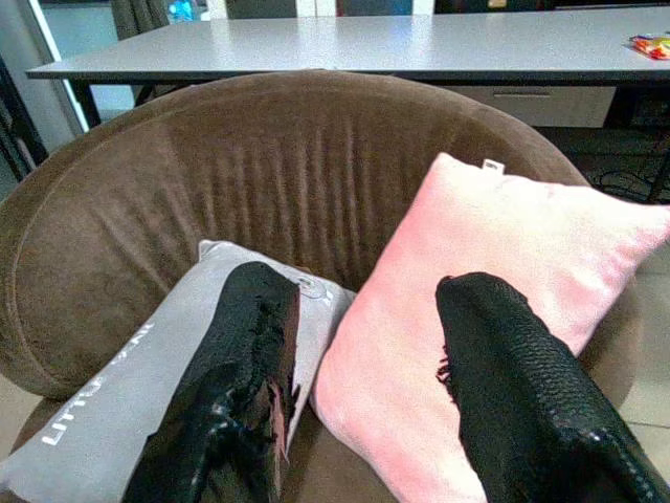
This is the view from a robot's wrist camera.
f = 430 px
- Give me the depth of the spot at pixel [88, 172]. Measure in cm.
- about 61.4 cm
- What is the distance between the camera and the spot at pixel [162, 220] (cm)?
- about 66.4 cm
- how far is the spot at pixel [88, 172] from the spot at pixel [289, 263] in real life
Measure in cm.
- about 32.5 cm
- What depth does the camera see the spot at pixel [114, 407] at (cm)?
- about 42.6 cm
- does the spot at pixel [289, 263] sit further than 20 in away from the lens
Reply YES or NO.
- YES
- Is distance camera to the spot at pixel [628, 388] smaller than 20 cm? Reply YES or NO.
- NO
